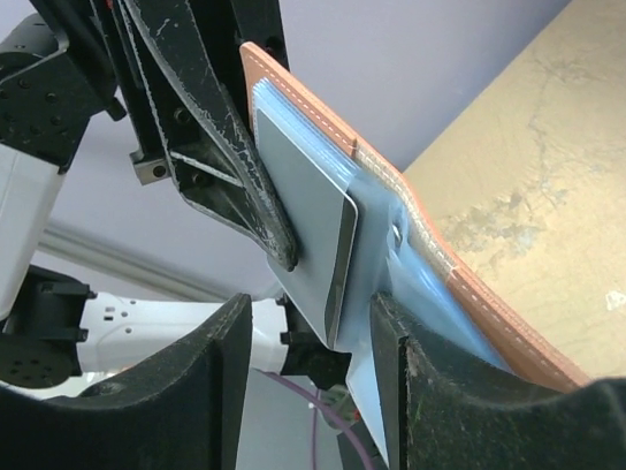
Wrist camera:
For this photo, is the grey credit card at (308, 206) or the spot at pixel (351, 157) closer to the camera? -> the spot at pixel (351, 157)
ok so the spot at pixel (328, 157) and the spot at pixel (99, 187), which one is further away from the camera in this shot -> the spot at pixel (99, 187)
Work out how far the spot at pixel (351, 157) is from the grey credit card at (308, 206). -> approx. 0.027 m
